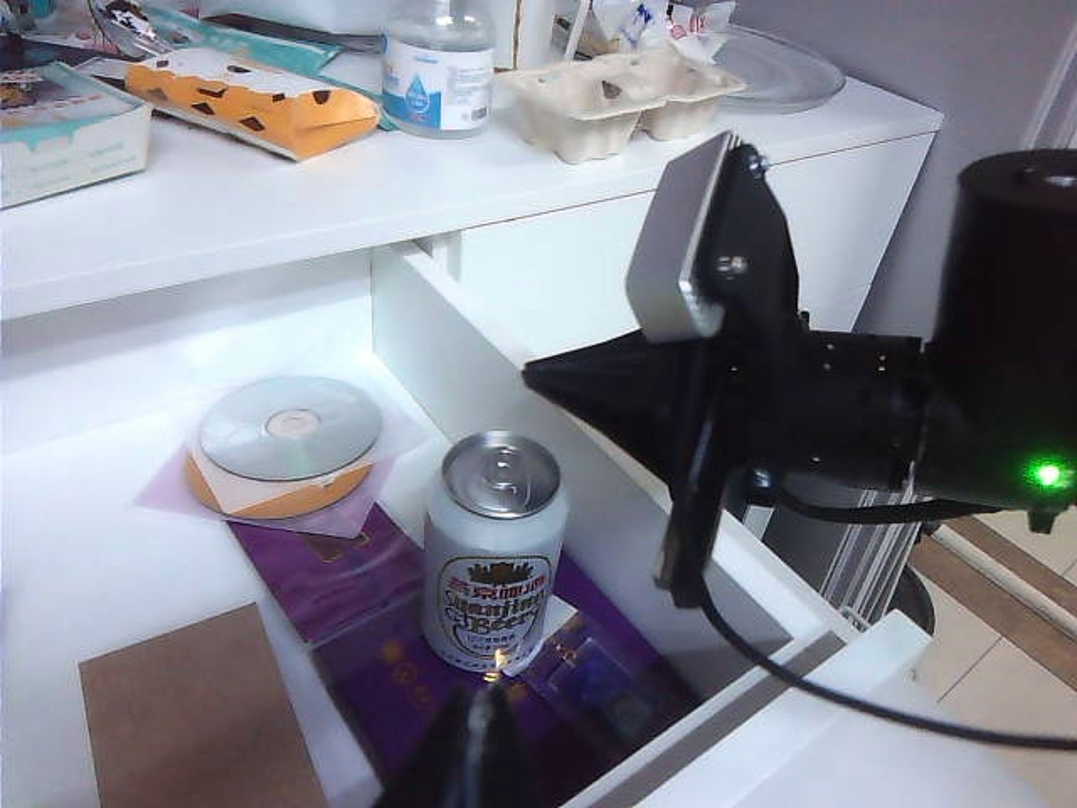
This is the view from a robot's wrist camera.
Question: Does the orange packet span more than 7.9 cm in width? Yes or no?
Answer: no

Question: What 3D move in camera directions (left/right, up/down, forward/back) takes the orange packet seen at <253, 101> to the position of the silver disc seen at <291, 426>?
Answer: right: 1.3 cm; down: 21.5 cm; forward: 3.5 cm

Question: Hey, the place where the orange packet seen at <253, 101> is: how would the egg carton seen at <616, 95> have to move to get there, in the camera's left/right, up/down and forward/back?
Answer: left: 24.8 cm; down: 4.9 cm; back: 10.9 cm

